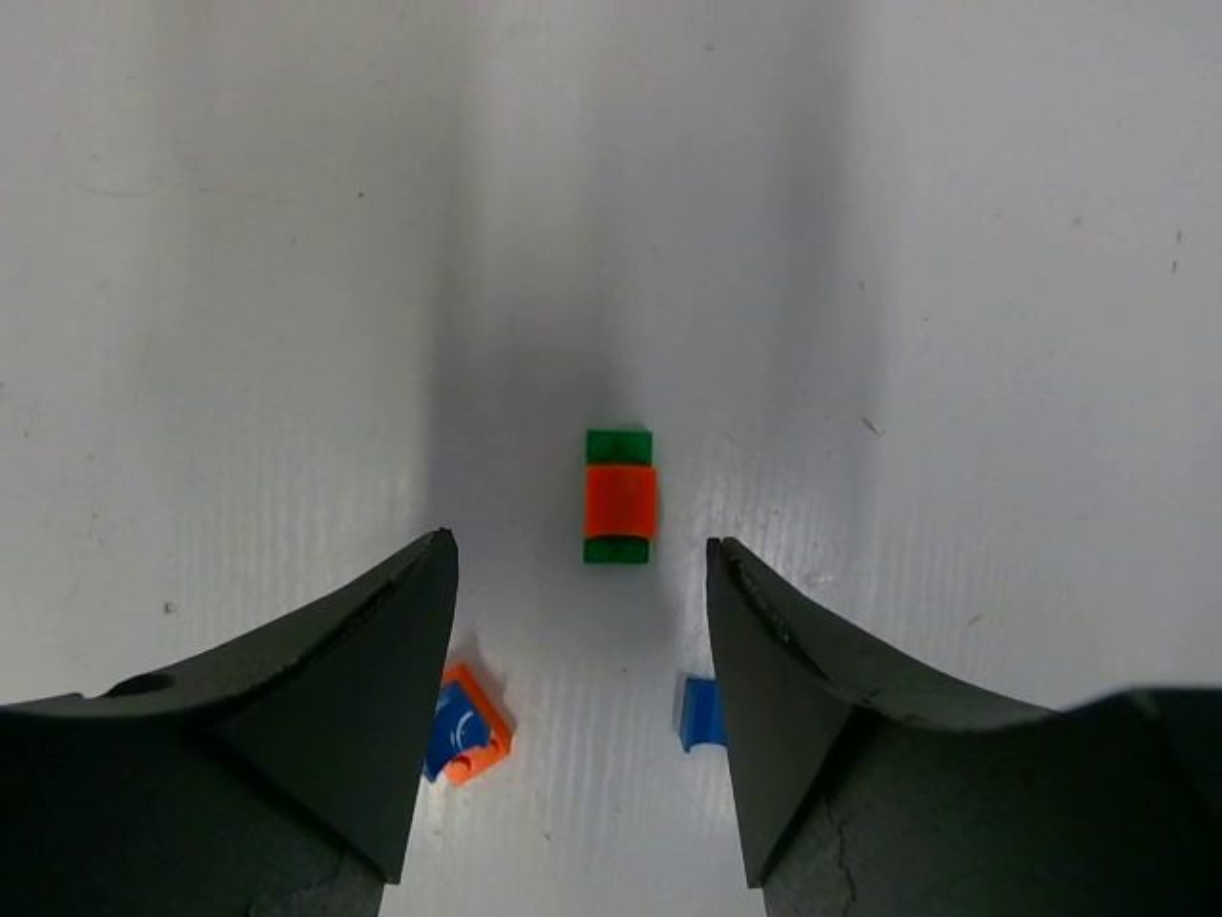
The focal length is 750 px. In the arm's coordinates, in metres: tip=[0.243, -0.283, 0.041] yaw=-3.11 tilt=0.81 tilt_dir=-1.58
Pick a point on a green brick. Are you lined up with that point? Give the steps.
Green brick: pixel (608, 447)
Where the gripper would land if lowered vertically: (579, 532)
Error right in the picture ≈ 0.007 m
Error up in the picture ≈ 0.020 m
Picture right, in the arm's axes = (cos(yaw), sin(yaw)) = (cos(-3.11), sin(-3.11)) = (-1.000, -0.032)
Picture up, in the arm's axes = (-sin(yaw), cos(yaw)) = (0.032, -1.000)
Move = error right × picture right + error up × picture up = 0.007 × (-1.000, -0.032) + 0.020 × (0.032, -1.000) = (-0.006, -0.020) m
Target = tip + move = (0.243, -0.283) + (-0.006, -0.020) = (0.237, -0.303) m
Distance to move = √((-0.006)² + (-0.020)²) = 0.021 m
Lined up (within 0.02 m)? 0.021 ≥ 0.02, so no
